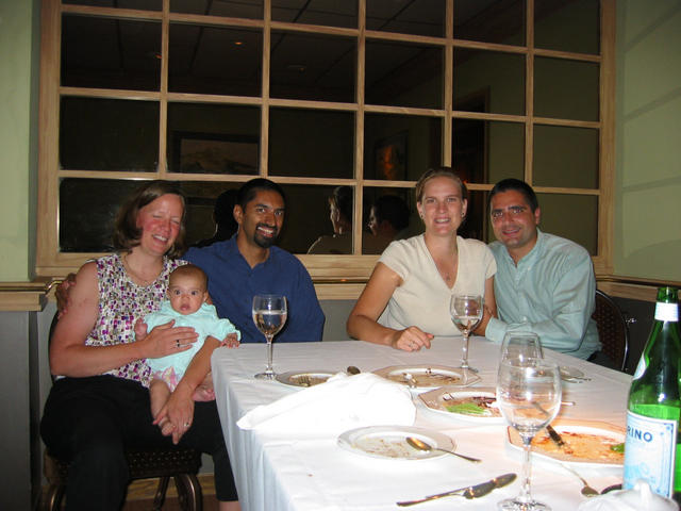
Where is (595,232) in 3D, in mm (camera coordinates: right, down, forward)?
(1472, -132, 3172)

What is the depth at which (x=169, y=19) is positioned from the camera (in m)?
2.57

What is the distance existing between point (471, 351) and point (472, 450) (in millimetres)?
827

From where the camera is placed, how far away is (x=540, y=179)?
10.4 feet

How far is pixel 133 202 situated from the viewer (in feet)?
6.23

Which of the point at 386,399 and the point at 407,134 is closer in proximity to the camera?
the point at 386,399

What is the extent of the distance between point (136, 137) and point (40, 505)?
1616 mm

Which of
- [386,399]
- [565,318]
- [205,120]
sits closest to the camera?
[386,399]

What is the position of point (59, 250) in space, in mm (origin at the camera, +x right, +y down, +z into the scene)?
(-1249, -21, 2438)

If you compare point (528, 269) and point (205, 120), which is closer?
point (528, 269)

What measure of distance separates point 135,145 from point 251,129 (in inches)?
21.8

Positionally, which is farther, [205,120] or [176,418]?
[205,120]

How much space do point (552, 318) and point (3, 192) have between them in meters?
2.20

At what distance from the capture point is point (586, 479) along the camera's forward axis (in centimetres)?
72

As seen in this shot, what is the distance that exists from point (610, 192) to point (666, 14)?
951 mm

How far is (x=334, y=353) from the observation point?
61.4 inches

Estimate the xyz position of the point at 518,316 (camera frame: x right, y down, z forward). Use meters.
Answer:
(0.71, 0.24, 2.20)

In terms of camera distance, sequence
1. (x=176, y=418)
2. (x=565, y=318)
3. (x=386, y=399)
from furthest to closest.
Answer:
(x=565, y=318), (x=176, y=418), (x=386, y=399)

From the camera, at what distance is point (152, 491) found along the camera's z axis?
2400mm

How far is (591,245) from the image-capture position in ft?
10.4

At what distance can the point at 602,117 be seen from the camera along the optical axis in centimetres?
314

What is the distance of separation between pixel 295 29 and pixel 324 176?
2.40 feet

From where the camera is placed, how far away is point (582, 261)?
2100mm
